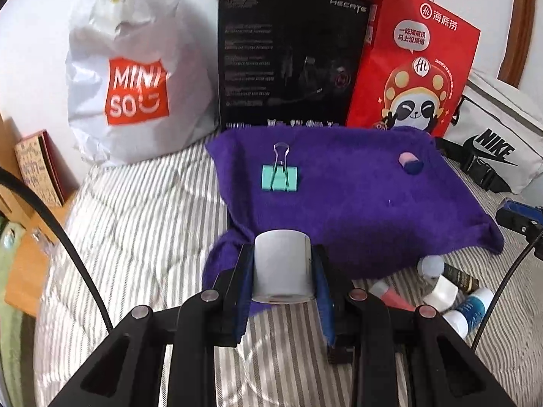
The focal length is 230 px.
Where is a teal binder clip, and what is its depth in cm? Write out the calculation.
Position in the image: (278, 177)
Edge pixels: (262, 166), (295, 167)
Size in pixels = sqrt((295 - 262)^2 + (167 - 166)^2) = 33 px
Actual size: about 3.8 cm
Depth = focal length * actual size / size in pixels = 230 * 3.8 / 33 = 26.5 cm
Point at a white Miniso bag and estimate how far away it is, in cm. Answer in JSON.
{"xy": [141, 96], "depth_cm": 21.2}
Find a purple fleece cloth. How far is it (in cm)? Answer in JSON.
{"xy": [376, 216], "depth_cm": 25.9}
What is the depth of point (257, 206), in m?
0.257
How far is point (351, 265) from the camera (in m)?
0.213
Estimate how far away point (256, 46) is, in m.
0.268
